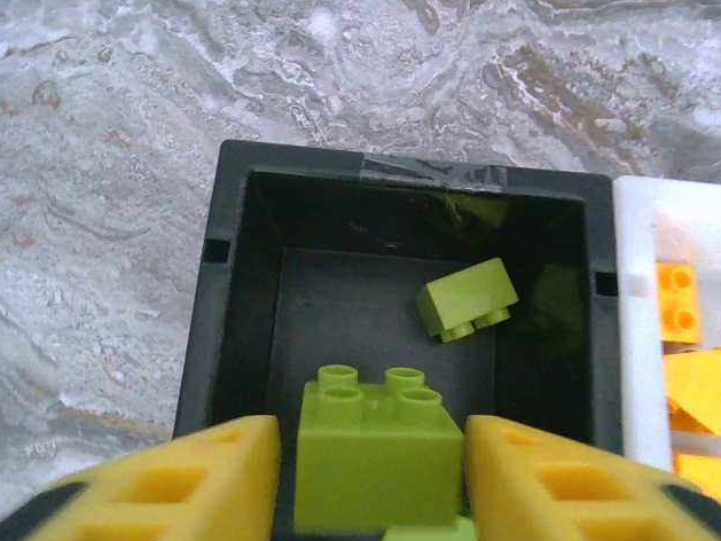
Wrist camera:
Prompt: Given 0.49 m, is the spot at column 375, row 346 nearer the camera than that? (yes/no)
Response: Yes.

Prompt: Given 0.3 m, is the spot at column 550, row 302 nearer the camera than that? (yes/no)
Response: Yes.

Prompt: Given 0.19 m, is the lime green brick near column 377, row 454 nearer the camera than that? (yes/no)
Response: Yes.

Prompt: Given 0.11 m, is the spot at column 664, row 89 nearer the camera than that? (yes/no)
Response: No.

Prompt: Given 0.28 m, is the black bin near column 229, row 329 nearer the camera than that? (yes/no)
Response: Yes.

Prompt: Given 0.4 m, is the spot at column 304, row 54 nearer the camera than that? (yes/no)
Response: Yes.

